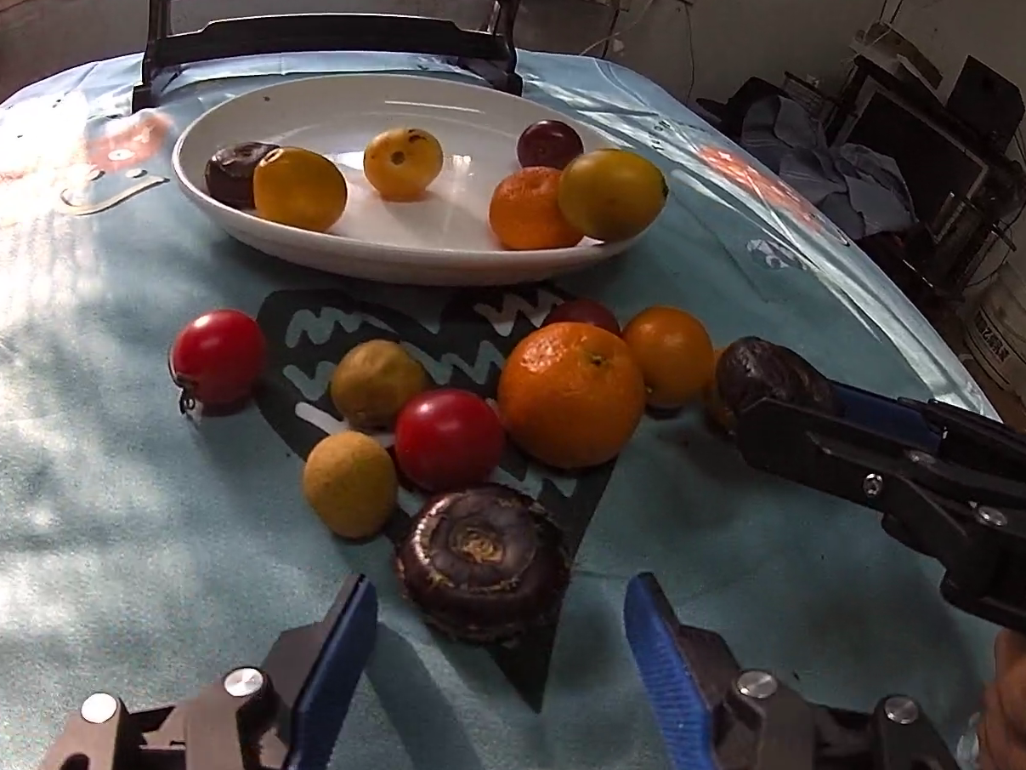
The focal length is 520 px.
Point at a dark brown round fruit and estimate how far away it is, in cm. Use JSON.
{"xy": [482, 561], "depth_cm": 12.1}
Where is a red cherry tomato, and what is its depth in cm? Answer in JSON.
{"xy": [449, 435], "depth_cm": 13.8}
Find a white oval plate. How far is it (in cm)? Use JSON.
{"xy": [388, 250], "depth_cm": 16.0}
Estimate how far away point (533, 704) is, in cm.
11.8
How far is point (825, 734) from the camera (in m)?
0.062
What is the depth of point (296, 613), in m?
0.120
